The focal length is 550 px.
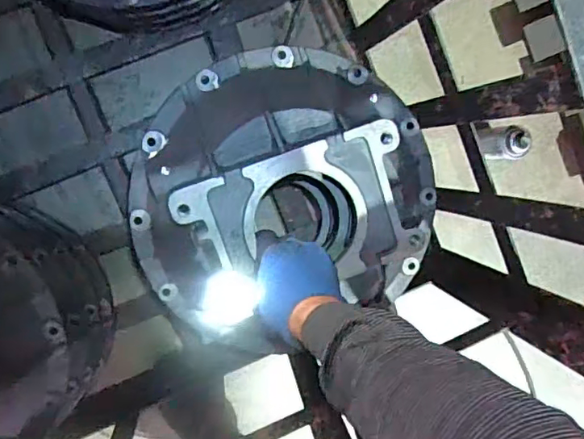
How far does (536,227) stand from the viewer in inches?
22.96

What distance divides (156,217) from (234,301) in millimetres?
147

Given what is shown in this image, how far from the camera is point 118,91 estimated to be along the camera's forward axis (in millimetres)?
950

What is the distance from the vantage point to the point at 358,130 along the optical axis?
1.966ft

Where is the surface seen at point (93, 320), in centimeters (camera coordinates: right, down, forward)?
(-29.7, 15.1, 82.3)

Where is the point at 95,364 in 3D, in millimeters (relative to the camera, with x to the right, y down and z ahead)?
(-302, 222, 848)

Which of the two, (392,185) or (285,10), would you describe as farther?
(285,10)

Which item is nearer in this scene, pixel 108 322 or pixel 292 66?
pixel 292 66

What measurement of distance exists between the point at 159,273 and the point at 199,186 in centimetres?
17.0

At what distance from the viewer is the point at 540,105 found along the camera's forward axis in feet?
1.606

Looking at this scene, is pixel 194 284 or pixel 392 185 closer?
pixel 392 185

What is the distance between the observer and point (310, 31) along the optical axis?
994 millimetres

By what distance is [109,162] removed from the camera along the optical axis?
914mm

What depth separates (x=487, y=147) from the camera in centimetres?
97.6

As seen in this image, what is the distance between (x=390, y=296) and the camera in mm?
750

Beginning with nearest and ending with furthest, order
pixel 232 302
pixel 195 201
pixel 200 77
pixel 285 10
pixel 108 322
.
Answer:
pixel 195 201 → pixel 200 77 → pixel 232 302 → pixel 108 322 → pixel 285 10

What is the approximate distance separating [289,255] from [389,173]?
0.146 meters

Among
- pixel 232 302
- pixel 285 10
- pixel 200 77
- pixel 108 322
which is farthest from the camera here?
pixel 285 10

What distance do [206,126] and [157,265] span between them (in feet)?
0.607

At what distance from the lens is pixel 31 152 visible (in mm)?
969

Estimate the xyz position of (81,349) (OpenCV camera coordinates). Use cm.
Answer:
(-28.7, 17.7, 75.1)

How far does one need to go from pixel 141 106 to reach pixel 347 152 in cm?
52.1

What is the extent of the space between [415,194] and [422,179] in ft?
0.069
